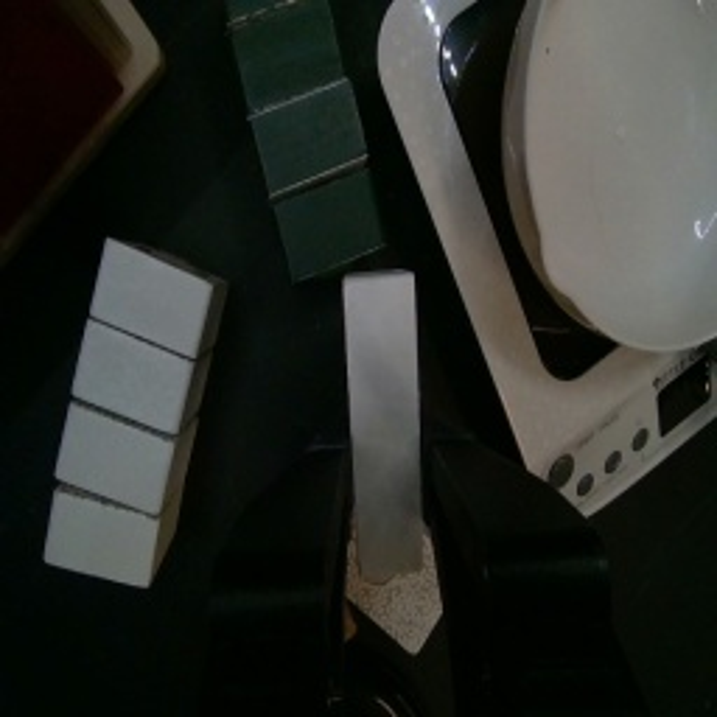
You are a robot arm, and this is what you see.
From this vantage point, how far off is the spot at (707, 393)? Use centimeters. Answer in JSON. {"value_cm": 19.1}
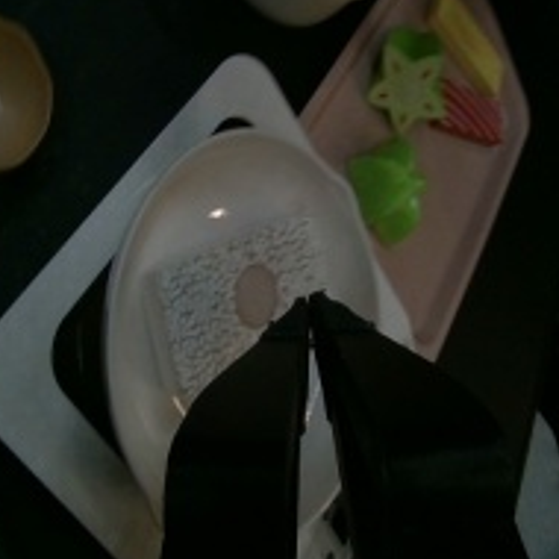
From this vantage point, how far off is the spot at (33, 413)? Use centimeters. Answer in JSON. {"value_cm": 14.4}
